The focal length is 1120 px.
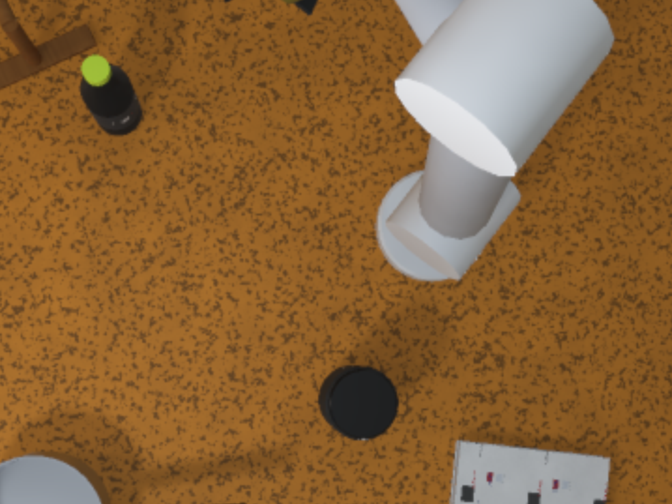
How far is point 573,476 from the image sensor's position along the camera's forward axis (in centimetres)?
143.9

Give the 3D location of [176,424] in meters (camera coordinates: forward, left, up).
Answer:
(1.432, 0.202, -0.219)

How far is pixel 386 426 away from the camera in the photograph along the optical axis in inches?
51.48

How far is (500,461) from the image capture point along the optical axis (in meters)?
1.43

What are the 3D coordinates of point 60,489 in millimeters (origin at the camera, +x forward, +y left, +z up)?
(1410, 343, -297)

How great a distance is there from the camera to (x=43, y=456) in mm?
1330

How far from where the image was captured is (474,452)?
56.34 inches

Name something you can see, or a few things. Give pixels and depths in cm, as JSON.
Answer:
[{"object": "book", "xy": [528, 503], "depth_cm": 143.1}, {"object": "jar", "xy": [358, 401], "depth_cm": 130.7}, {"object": "bottle", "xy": [109, 96], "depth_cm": 129.2}]

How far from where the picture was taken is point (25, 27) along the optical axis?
1.46 metres

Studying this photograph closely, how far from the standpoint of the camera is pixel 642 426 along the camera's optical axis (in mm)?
1482

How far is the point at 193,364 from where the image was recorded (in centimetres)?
144.1
